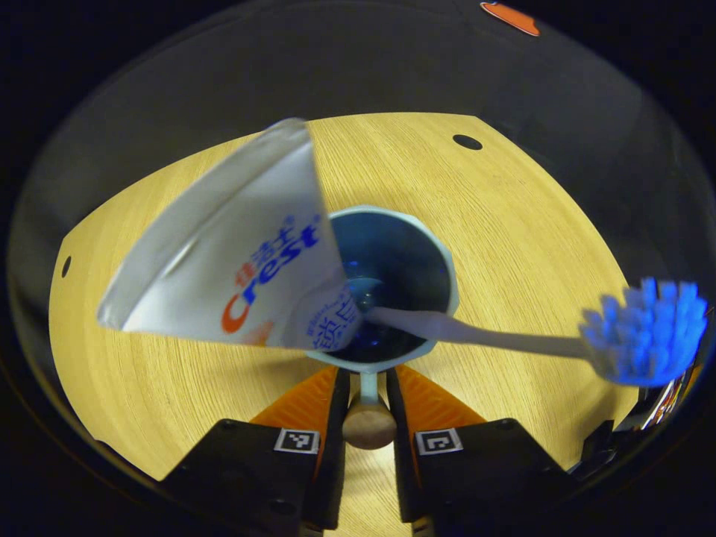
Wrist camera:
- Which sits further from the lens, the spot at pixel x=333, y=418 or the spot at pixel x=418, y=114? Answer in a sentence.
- When the spot at pixel x=418, y=114 and the spot at pixel x=333, y=418 are compared by camera distance, the farther is the spot at pixel x=418, y=114.
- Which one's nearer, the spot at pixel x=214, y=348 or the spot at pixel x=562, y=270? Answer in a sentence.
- Between the spot at pixel x=214, y=348 and the spot at pixel x=562, y=270, the one closer to the camera is the spot at pixel x=214, y=348.
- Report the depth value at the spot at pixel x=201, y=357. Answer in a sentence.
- The depth at the spot at pixel x=201, y=357 is 17.4 cm.
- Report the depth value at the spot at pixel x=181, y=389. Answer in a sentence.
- The range from the camera to the spot at pixel x=181, y=389 is 15.7 cm.
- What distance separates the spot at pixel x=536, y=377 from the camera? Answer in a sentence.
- The estimated depth of the spot at pixel x=536, y=377 from the camera is 16.6 cm.
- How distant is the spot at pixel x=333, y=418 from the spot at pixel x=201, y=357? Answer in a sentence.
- The actual distance between the spot at pixel x=201, y=357 and the spot at pixel x=333, y=418 is close to 17.1 cm.
